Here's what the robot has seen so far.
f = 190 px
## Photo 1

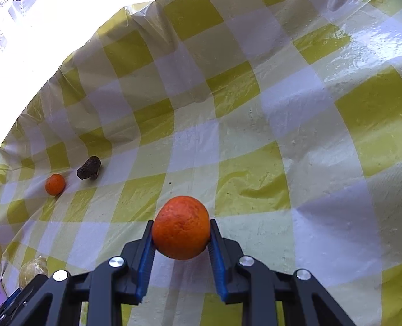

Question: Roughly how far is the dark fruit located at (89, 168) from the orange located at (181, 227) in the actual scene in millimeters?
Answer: About 207 millimeters

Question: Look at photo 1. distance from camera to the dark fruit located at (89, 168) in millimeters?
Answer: About 237 millimeters

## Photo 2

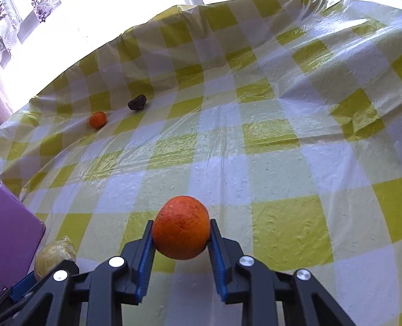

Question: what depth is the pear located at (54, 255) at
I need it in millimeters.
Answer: About 108 millimeters

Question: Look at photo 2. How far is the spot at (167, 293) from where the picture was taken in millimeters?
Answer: About 109 millimeters

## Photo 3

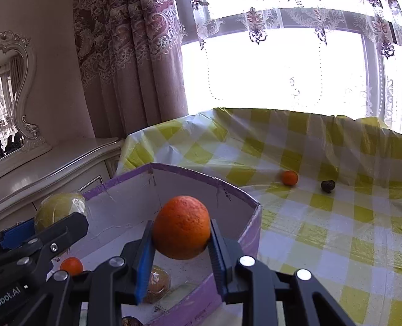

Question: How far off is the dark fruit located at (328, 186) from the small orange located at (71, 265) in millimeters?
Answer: About 560 millimeters

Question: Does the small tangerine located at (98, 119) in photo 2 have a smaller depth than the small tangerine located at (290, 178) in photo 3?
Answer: Yep

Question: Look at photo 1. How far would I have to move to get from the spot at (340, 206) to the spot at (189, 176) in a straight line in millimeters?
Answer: About 129 millimeters

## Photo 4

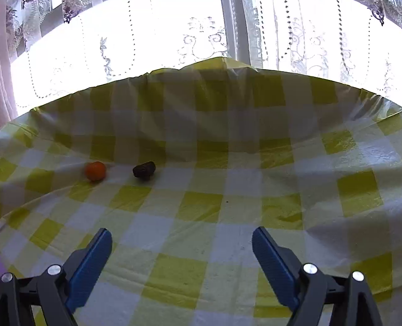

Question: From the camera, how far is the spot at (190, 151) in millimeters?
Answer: About 346 millimeters

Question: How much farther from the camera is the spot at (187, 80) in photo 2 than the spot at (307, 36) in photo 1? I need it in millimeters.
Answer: 234 millimeters

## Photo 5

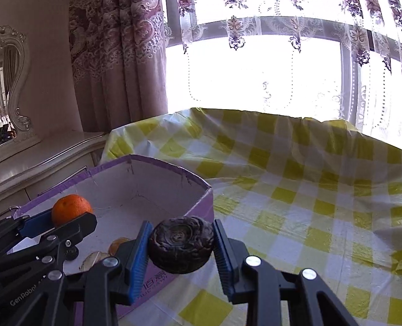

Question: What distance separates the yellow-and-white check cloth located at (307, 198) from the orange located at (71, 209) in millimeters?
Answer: About 484 millimeters

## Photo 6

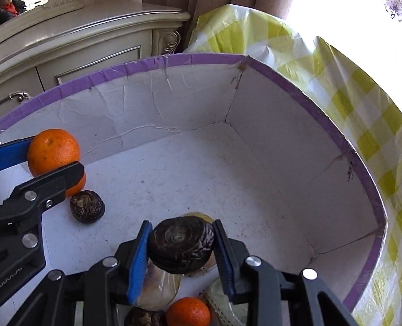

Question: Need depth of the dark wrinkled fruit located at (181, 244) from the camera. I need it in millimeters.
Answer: About 94 millimeters

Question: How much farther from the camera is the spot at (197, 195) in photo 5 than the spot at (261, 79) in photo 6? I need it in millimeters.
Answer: 111 millimeters

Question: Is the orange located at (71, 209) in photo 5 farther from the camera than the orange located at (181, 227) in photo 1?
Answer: Yep

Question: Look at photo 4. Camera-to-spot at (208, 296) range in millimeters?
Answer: About 151 millimeters

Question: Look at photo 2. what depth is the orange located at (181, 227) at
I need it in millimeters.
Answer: About 93 millimeters

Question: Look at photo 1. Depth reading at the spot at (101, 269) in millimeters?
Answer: About 65 millimeters

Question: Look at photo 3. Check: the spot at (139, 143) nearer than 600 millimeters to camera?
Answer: Yep

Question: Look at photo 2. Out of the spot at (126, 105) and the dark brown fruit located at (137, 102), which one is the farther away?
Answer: The spot at (126, 105)

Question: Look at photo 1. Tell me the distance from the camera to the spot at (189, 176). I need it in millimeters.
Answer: About 177 millimeters

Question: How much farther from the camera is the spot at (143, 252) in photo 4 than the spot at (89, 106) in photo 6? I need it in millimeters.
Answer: 35 millimeters

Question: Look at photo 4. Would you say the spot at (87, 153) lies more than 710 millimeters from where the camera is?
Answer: Nope

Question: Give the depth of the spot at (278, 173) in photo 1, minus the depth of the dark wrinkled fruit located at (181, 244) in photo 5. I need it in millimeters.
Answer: 39 millimeters

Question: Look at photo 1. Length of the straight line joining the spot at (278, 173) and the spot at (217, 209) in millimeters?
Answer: About 53 millimeters

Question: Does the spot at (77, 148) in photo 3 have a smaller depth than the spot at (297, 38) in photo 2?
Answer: Nope

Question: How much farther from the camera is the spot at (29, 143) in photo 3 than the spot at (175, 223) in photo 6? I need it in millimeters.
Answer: 513 millimeters

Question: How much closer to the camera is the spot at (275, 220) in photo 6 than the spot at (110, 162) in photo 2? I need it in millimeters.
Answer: 40 millimeters

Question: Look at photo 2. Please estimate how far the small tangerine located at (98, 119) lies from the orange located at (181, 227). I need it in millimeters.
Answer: About 370 millimeters

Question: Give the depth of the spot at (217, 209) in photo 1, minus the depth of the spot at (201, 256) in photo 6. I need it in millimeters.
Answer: 49 millimeters

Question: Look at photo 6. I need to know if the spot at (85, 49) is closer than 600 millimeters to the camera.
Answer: Yep

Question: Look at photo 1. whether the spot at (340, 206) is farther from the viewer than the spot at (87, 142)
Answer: Nope

